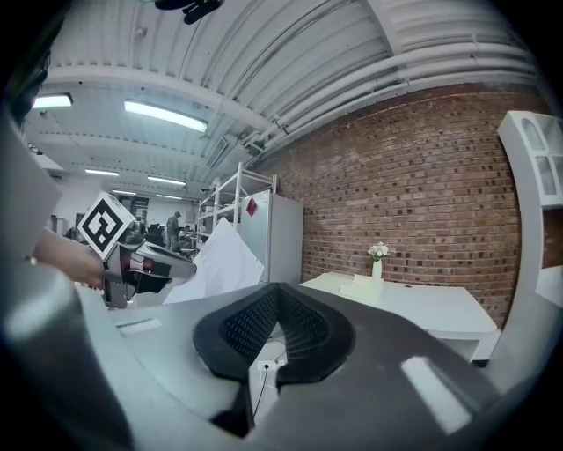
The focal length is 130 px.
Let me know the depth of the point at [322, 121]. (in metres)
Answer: The point at [322, 121] is at a depth of 1.49 m.
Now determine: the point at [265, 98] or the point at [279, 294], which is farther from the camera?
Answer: Between the point at [265, 98] and the point at [279, 294], the greater distance from the camera belongs to the point at [265, 98].
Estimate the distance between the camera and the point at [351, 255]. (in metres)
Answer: From the lens, the point at [351, 255] is about 1.17 m away.
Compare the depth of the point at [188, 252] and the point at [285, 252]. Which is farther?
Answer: Between the point at [188, 252] and the point at [285, 252], the greater distance from the camera belongs to the point at [188, 252].
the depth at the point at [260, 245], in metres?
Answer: The z-distance from the camera to the point at [260, 245] is 1.22 m.
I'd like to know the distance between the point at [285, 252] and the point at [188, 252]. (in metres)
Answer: distance from the point at [285, 252] to the point at [188, 252] is roughly 3.51 m
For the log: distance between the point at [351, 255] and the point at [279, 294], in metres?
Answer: The point at [351, 255] and the point at [279, 294] are 1.30 m apart.
